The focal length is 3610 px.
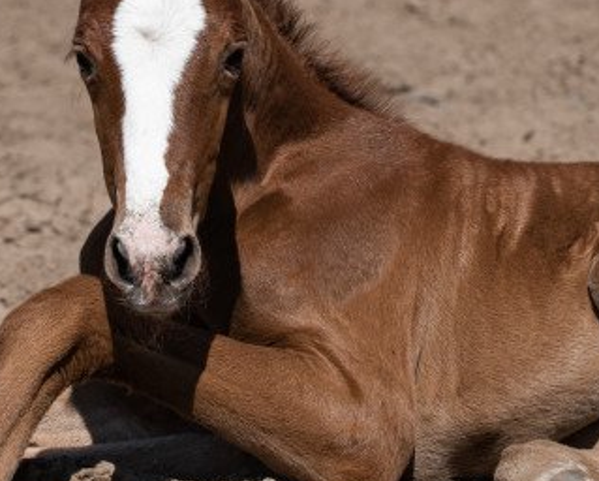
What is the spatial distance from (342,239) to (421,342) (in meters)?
0.35

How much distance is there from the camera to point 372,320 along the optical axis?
9.62 metres

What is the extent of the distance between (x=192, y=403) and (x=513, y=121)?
25.4ft

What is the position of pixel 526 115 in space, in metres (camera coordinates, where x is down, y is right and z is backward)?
(-0.58, 1.06, -16.79)

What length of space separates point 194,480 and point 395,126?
135 cm

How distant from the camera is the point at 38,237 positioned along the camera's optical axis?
1393cm

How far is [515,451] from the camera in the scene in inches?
372

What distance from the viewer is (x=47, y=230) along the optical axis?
46.2 ft

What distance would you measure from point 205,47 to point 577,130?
790 cm

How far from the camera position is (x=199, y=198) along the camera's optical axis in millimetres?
8696

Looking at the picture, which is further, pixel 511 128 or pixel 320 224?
pixel 511 128

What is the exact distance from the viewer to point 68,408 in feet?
34.9

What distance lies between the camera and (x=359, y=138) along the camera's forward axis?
409 inches

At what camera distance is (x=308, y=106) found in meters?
10.3

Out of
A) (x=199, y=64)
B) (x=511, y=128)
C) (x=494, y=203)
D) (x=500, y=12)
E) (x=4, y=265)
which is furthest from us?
(x=500, y=12)

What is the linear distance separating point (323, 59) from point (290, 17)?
247mm

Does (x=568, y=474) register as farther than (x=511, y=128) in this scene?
No

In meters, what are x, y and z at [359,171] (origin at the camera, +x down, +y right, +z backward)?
(-0.19, 0.17, -10.14)

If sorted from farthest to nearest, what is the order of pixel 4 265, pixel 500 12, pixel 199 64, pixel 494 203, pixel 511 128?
pixel 500 12 → pixel 511 128 → pixel 4 265 → pixel 494 203 → pixel 199 64

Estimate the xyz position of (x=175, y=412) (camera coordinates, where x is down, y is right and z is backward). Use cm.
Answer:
(46, -33, -966)

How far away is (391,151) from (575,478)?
5.30 feet

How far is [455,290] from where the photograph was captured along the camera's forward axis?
9.95 m

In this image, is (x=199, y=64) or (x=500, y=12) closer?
(x=199, y=64)
